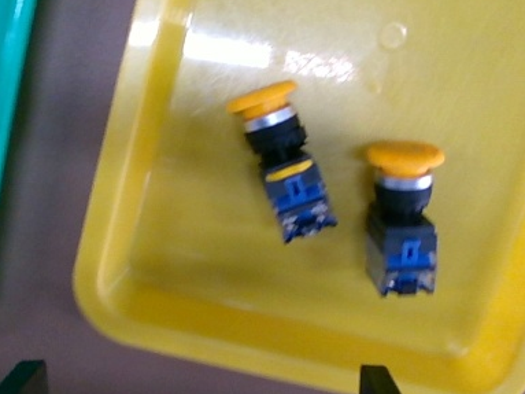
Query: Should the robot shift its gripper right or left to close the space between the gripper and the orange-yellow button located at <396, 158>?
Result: right
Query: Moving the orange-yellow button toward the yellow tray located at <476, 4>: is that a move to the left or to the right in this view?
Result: right
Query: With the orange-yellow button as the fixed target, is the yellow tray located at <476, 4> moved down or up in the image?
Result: down
